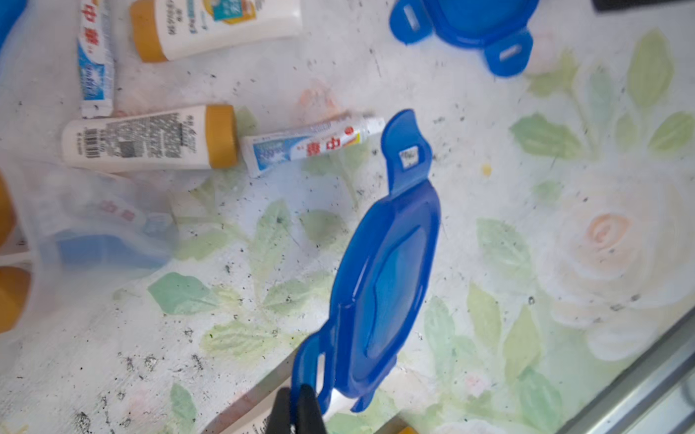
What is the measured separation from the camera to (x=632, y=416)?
0.27m

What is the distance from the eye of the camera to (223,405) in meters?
0.24

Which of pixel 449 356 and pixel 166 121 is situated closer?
pixel 166 121

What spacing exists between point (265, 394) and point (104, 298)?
139mm

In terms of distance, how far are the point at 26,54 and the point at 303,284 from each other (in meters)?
0.27

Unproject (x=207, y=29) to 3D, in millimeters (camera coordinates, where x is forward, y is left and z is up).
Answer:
(213, 95, 118)

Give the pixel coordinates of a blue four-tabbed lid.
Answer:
[384,280]

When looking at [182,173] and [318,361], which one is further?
[182,173]

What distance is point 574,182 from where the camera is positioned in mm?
265

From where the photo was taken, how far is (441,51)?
25.4 centimetres

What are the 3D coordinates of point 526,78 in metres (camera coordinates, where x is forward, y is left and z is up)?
(0.260, -0.124, 0.092)

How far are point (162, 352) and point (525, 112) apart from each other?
312 mm

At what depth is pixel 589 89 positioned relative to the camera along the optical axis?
0.870ft

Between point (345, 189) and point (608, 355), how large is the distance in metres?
0.22

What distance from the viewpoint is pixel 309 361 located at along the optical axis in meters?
0.10

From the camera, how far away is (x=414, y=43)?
0.820 ft

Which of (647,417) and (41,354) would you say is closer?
(41,354)

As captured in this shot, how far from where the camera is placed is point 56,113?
0.22 meters
